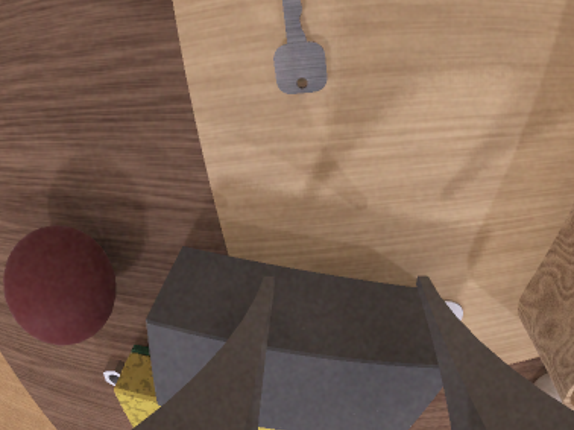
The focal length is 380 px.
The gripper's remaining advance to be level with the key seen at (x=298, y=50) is 2.4 cm.
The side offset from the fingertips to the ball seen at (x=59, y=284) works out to 11.2 cm to the left.
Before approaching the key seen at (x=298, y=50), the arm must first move 1.8 cm to the left and 7.8 cm up.
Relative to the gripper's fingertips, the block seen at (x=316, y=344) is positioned 1.1 cm to the left, 1.9 cm down and 1.4 cm back.
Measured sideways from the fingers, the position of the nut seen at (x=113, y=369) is 13.9 cm to the left.
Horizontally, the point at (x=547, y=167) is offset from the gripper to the right.
